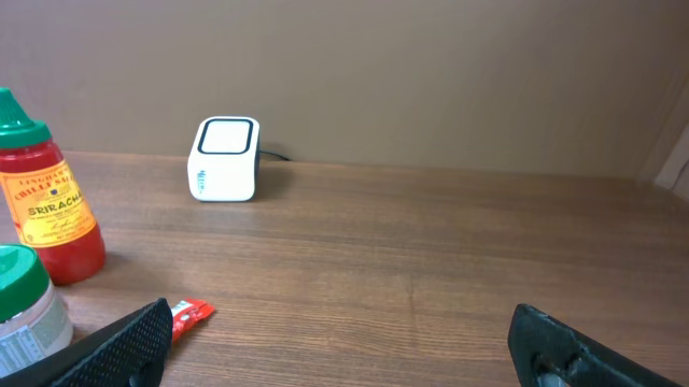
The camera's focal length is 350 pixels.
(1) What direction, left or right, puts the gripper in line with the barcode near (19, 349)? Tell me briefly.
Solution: Left.
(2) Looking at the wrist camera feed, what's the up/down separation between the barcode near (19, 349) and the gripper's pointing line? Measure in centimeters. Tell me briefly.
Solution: A correction of 12.5 cm down.
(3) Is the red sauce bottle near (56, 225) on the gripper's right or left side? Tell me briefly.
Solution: Pretty sure it's left.
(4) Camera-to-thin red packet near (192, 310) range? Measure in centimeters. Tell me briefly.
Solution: Depth: 30.6 cm.
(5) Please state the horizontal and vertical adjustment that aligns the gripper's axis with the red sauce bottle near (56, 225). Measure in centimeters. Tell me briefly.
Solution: The gripper should go 25.6 cm left and 8.4 cm down.
